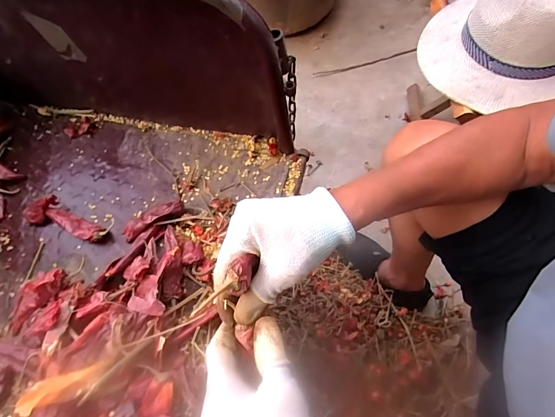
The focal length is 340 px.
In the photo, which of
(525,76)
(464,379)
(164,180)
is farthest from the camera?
(464,379)

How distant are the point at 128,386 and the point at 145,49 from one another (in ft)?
1.13

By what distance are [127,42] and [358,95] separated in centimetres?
76.5

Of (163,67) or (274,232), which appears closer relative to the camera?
(274,232)

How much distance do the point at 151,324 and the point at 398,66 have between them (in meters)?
1.02

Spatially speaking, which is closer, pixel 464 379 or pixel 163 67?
pixel 163 67

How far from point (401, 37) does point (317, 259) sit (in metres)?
1.07

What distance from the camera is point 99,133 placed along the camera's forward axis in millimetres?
512

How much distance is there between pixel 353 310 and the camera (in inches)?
25.96

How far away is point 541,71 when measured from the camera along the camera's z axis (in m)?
0.56

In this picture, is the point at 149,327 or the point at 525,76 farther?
the point at 525,76

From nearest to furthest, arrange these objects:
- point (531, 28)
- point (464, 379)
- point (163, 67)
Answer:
point (163, 67), point (531, 28), point (464, 379)

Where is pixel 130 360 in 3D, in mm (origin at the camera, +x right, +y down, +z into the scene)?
(-136, 142, 322)

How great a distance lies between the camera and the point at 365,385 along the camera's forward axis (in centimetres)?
59.1

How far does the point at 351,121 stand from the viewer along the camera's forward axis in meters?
0.96

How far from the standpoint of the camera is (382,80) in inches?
40.16

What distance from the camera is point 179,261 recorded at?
39.1cm

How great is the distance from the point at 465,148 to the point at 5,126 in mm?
629

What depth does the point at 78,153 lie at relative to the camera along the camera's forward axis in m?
0.50

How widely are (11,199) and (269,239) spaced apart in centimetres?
42.9

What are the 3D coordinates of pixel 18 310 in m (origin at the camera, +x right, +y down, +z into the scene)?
(-0.273, 0.108, 0.369)

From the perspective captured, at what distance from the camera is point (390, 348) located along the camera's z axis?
64.1 cm

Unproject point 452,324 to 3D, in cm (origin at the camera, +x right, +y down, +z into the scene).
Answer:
(37.1, 24.6, 70.2)
